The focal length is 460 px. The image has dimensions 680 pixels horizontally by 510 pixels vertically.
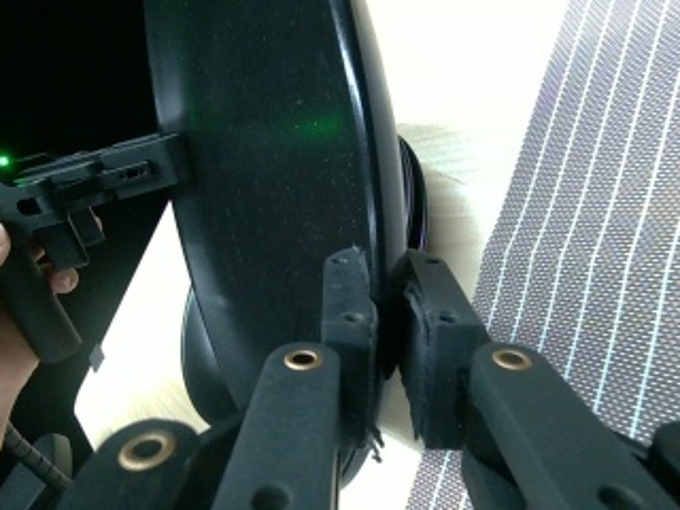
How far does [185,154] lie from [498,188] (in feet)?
0.533

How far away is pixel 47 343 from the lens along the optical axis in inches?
10.10

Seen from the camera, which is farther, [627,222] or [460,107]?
[460,107]

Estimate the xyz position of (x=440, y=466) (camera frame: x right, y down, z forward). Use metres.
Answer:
(0.043, 0.090, 0.196)

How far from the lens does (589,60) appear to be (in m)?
0.226

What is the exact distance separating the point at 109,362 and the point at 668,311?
0.535 m

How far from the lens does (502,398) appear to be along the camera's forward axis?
62mm

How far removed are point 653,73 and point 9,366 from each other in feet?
1.169

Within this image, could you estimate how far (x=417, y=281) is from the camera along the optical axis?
0.089 meters

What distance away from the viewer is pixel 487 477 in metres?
0.069

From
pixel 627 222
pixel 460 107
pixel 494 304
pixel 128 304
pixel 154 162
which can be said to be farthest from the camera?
pixel 128 304

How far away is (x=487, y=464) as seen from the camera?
0.071m

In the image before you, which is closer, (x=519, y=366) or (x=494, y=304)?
(x=519, y=366)

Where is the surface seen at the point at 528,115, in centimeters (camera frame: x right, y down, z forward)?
(9.8, -7.3, 24.0)

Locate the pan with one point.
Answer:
(264, 137)

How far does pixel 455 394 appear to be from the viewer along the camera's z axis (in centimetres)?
7.8

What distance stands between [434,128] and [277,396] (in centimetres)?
25.5

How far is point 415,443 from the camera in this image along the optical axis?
0.210m
